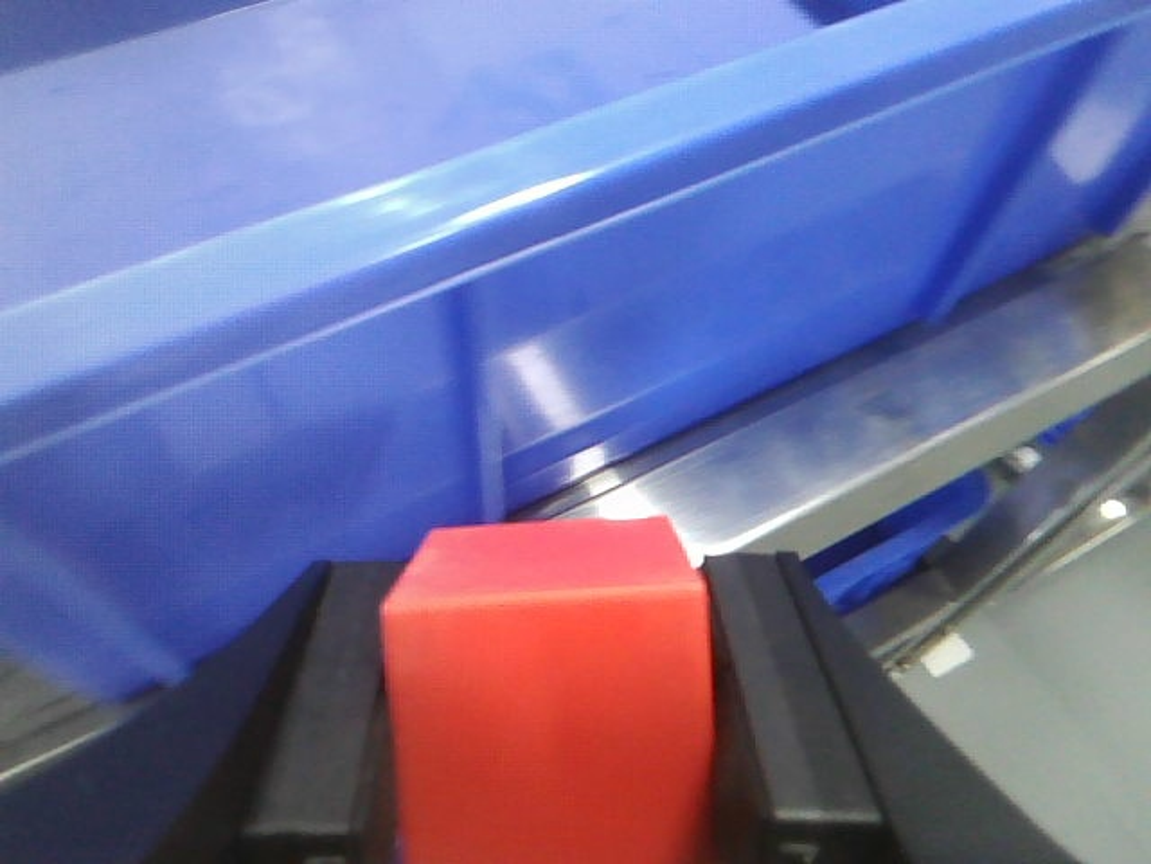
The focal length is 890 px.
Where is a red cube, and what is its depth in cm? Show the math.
Location: (549, 643)
Edge pixels: (390, 699), (711, 689)
Size in the image = sqrt((711 - 390)^2 + (699 - 689)^2) = 321 px
Physical size ≈ 3.4 cm
Depth = focal length * physical size / size in the image = 890 * 3.4 / 321 = 9.4 cm
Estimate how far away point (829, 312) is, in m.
0.299
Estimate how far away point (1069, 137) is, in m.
0.291
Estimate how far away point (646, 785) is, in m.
0.096
